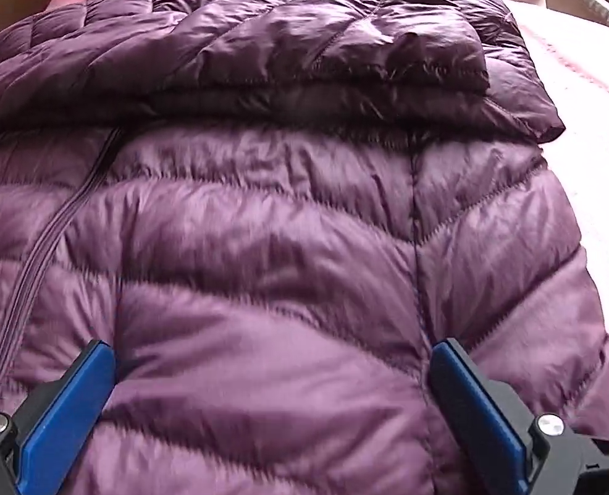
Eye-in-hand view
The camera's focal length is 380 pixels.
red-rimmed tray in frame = No.
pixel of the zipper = 37,259
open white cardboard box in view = No.
